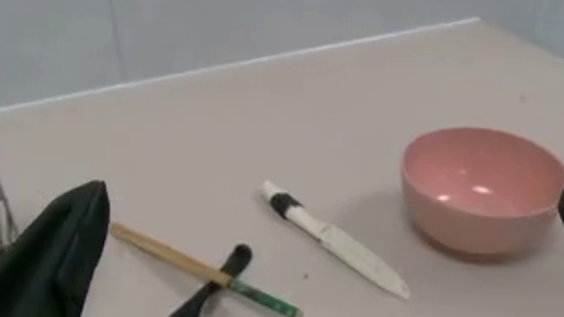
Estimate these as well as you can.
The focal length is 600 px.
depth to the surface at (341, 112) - 31.1 inches
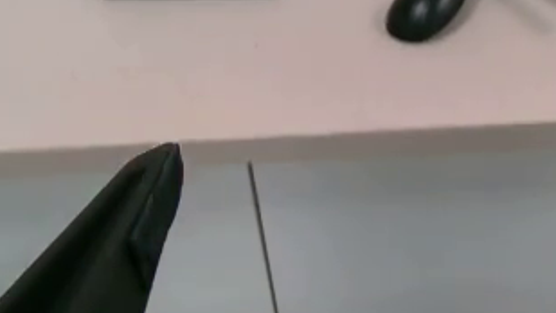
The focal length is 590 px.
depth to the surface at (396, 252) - 14.2 inches
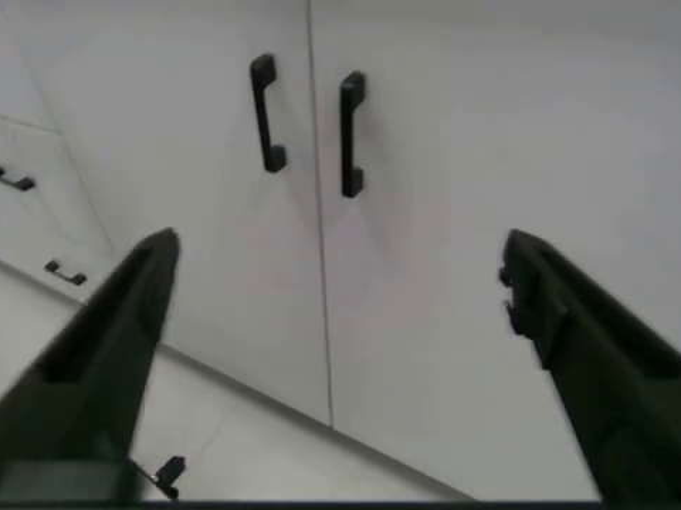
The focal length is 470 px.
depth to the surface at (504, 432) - 20.2 inches
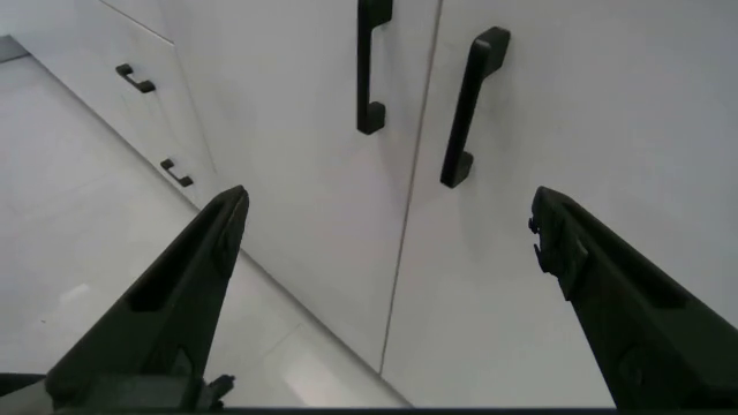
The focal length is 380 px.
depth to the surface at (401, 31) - 9.1 inches
